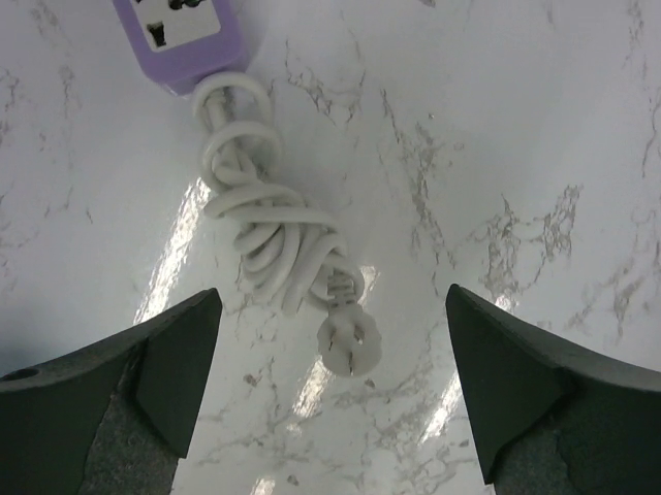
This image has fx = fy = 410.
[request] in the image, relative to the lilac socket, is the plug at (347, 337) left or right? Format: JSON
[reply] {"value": "right"}
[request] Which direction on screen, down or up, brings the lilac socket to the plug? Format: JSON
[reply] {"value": "down"}
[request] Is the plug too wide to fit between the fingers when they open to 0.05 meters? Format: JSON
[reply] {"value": false}
